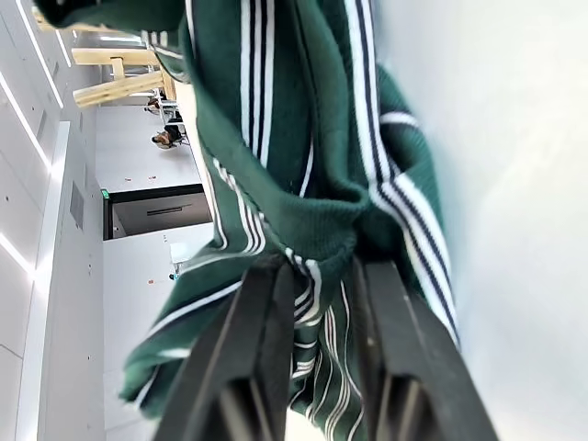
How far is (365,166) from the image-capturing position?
0.255 ft

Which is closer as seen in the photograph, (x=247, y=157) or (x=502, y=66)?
(x=502, y=66)

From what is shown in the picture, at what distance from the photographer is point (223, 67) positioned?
0.287 feet

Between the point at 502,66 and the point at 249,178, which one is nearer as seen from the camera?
the point at 502,66

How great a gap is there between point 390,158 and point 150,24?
118mm

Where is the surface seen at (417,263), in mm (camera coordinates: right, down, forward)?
(32, 8, 77)

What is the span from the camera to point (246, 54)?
0.086 metres

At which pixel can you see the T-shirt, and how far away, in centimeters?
(303, 138), 8.8 centimeters

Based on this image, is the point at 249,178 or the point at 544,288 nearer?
the point at 544,288

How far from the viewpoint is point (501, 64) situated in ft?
0.208

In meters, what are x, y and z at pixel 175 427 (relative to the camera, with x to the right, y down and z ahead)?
(-0.022, 0.033, 0.048)

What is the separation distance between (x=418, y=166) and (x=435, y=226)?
0.017m

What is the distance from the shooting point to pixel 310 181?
0.088m

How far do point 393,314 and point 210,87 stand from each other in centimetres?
8.7

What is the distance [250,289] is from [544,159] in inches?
2.88

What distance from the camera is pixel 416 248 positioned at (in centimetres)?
7.8

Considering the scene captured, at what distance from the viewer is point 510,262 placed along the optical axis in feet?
0.237

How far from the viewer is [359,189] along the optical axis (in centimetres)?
7.8
